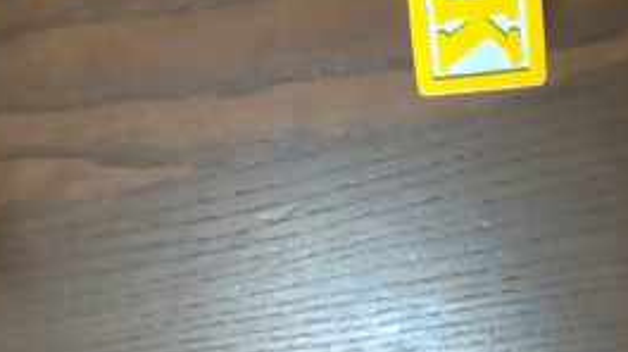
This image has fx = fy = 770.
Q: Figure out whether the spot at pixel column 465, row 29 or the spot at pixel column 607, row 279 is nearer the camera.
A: Of the spot at pixel column 607, row 279 and the spot at pixel column 465, row 29, the shallower in depth is the spot at pixel column 465, row 29.
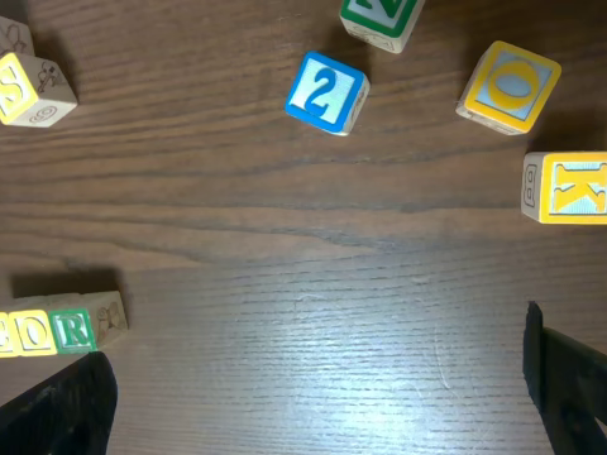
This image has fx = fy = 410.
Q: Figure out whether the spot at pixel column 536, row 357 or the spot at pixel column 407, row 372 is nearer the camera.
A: Of the spot at pixel column 407, row 372 and the spot at pixel column 536, row 357, the shallower in depth is the spot at pixel column 536, row 357.
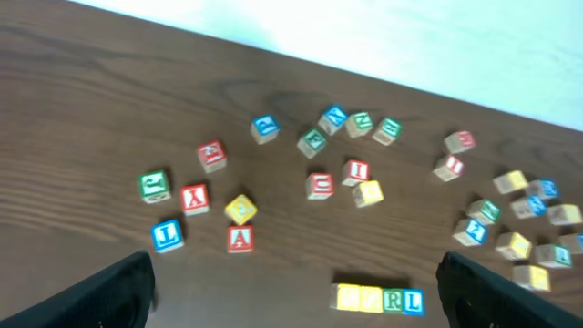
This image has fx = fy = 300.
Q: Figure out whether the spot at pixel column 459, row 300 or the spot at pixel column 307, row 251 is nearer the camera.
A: Of the spot at pixel column 307, row 251 and the spot at pixel column 459, row 300, the shallower in depth is the spot at pixel column 459, row 300.
